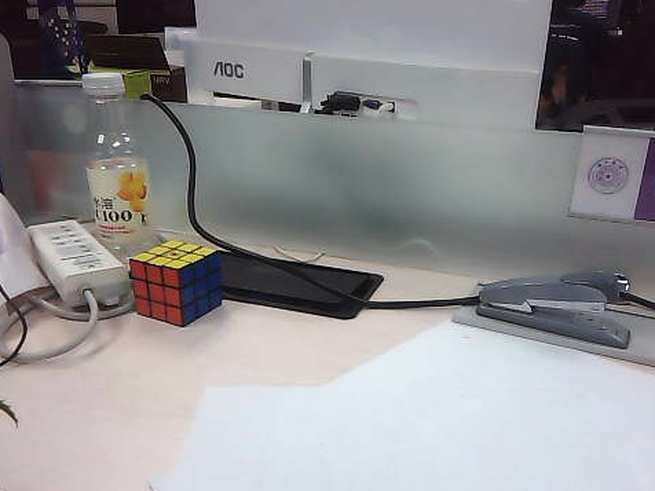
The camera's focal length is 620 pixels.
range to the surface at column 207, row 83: 40 inches
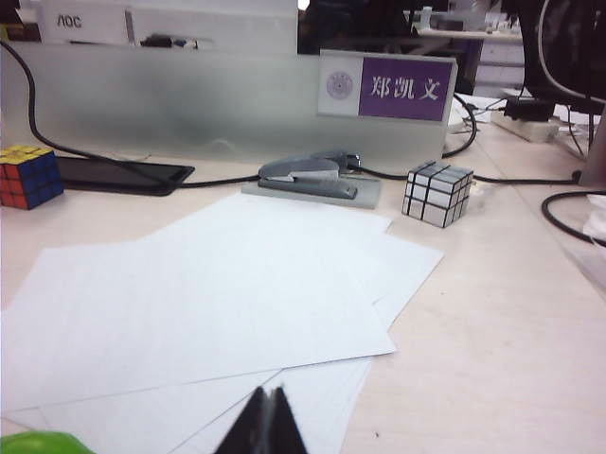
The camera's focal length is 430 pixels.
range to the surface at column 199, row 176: 25 inches
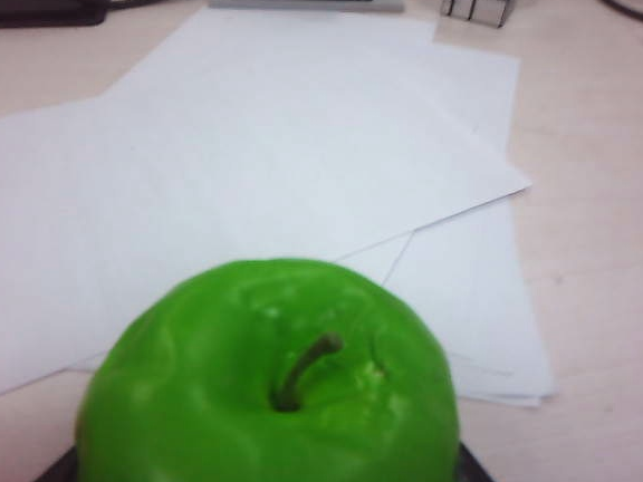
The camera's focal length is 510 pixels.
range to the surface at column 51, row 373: 8 inches
